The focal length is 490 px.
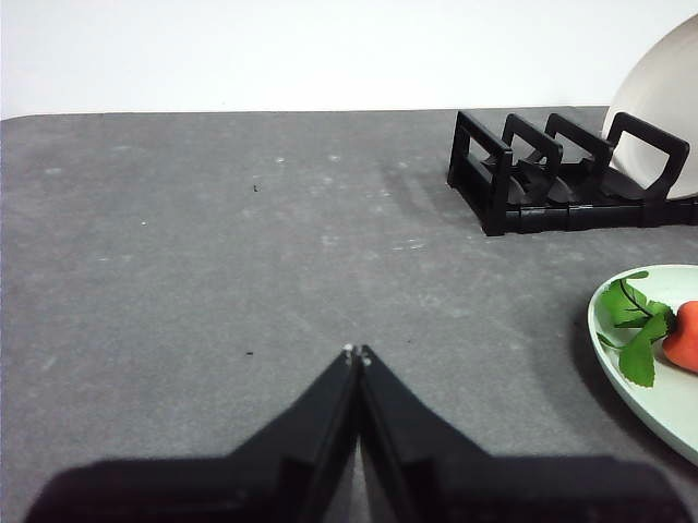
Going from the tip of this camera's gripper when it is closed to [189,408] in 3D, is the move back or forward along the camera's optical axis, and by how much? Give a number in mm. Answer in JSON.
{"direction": "forward", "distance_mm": 135}

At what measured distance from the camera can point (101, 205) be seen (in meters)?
0.459

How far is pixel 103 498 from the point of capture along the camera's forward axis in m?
0.052

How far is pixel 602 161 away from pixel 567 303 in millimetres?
166

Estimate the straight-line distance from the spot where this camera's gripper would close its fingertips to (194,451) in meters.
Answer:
0.154

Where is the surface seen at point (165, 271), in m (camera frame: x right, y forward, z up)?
(-0.144, 0.373, -0.007)

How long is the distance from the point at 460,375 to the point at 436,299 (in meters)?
0.075

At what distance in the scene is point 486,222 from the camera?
44.0 centimetres

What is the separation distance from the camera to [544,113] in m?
0.779

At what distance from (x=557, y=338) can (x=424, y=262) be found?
117 mm

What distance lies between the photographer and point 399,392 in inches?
3.98

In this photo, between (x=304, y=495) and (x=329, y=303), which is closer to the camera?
(x=304, y=495)

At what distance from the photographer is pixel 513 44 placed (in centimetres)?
75.6

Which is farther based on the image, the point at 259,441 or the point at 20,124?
the point at 20,124

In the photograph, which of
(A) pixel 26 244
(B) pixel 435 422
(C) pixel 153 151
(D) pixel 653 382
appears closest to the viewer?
(B) pixel 435 422

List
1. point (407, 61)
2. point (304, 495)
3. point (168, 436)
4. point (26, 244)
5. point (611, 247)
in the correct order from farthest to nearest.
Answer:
point (407, 61) → point (611, 247) → point (26, 244) → point (168, 436) → point (304, 495)

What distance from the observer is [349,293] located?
1.181 ft

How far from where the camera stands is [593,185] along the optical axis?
0.483 metres

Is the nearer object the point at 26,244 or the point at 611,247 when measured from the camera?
the point at 26,244

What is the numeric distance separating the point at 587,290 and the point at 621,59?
0.603 m

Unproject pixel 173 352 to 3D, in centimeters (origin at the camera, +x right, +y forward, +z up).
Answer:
(-11.2, 30.3, -5.5)

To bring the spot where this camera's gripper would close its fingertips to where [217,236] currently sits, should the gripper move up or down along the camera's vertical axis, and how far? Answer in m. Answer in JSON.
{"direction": "up", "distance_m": 0.048}

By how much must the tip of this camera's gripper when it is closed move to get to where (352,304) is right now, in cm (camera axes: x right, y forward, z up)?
(-0.3, 21.6, -0.3)

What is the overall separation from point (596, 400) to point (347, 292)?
0.172 m

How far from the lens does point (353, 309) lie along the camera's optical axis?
1.129ft

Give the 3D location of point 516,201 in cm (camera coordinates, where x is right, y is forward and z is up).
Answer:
(14.5, 45.3, 5.6)

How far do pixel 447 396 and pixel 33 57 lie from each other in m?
0.698
